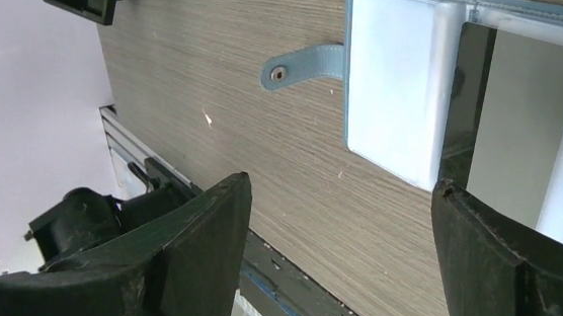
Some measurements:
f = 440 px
How far would my fingertips travel in a straight line to get to the slate-blue soft card holder at (400, 86)? Tell me briefly. -> The slate-blue soft card holder at (400, 86) is 8.8cm away.
